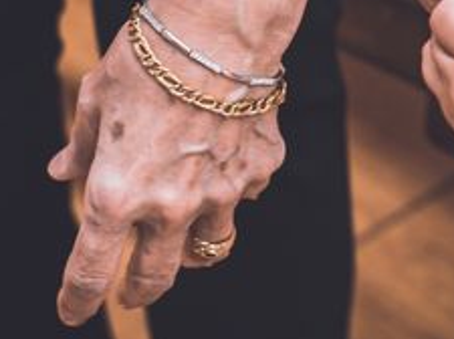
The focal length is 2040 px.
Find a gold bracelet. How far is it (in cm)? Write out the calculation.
Location: (194, 93)
Edges: (128, 37), (265, 114)
Size in the image = √((265 - 128)² + (114 - 37)²) = 157 px
Physical size ≈ 7.0 cm
Depth = focal length · physical size / size in the image = 2040 · 7.0 / 157 = 91.0 cm
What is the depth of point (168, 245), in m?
0.940
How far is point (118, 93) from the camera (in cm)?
91.7
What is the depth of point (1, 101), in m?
1.152
